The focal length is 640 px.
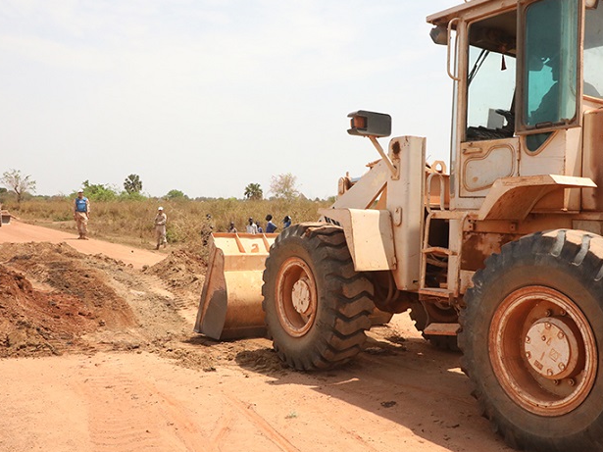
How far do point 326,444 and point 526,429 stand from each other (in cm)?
128

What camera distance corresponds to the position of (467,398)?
206 inches

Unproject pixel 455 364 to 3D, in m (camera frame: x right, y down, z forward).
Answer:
(1.60, 1.43, 6.54)

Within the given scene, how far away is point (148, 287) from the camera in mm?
11797

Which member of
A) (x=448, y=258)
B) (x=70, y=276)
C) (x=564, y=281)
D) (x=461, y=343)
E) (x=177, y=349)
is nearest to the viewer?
(x=564, y=281)

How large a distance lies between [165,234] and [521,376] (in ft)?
57.9

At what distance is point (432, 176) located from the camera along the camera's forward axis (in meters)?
6.15

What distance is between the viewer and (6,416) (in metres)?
4.60

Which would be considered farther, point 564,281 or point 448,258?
point 448,258

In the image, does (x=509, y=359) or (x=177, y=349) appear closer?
(x=509, y=359)

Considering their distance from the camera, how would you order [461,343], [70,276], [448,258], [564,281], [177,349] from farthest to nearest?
1. [70,276]
2. [177,349]
3. [448,258]
4. [461,343]
5. [564,281]

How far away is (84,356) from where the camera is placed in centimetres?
656

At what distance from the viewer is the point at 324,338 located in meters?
5.80

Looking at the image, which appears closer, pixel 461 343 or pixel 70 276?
pixel 461 343

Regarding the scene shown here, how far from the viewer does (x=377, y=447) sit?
13.6 ft

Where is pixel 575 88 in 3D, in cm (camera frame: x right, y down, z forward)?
(191, -96, 436)

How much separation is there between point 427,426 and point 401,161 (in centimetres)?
245

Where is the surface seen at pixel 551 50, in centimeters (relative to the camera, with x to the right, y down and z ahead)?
(181, -127, 452)

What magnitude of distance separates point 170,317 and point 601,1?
22.7 feet

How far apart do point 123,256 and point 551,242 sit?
15.1 m

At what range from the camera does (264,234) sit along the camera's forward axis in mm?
8271

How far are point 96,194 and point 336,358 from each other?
5005 centimetres

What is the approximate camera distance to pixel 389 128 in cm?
583
